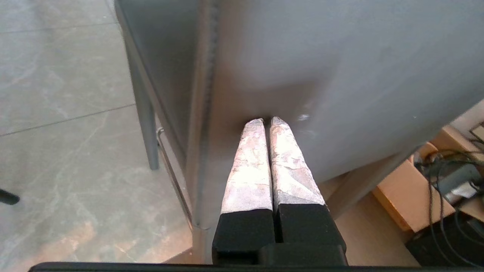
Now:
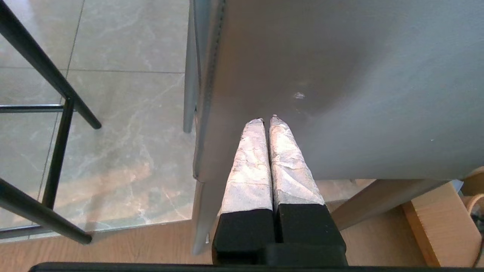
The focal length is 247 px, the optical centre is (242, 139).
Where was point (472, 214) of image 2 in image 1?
[416, 163]
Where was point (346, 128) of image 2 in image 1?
hidden
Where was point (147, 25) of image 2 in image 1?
[51, 70]
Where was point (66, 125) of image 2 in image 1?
out of view
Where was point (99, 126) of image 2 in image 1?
[16, 200]
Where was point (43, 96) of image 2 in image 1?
out of view
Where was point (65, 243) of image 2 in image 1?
out of view
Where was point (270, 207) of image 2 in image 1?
on the gripper
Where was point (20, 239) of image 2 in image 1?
out of view
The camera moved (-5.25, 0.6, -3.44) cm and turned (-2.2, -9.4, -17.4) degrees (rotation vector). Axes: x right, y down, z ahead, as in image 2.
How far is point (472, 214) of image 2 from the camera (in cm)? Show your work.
Same point in image 1: (416, 163)
Lens distortion: small
Corrected for the turn = (416, 163) rotated by (2.2, 9.4, 17.4) degrees = (466, 221)
Shift in y = 221 - 214 = 7 px, too small to triangulate
Depth ~ 72.7 cm
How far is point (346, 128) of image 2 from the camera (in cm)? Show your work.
Same point in image 1: hidden, so can't triangulate
Depth ~ 19.1 cm
